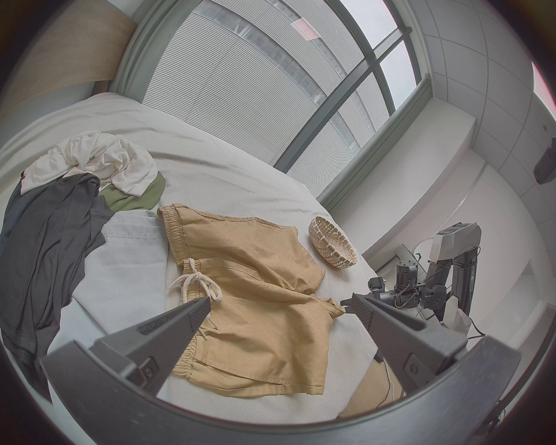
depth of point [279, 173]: 132.3 cm
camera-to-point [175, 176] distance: 37.5 cm
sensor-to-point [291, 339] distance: 22.9 cm
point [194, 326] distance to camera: 6.8 cm
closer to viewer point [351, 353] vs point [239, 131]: Point [351, 353]
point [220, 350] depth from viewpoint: 16.3 cm
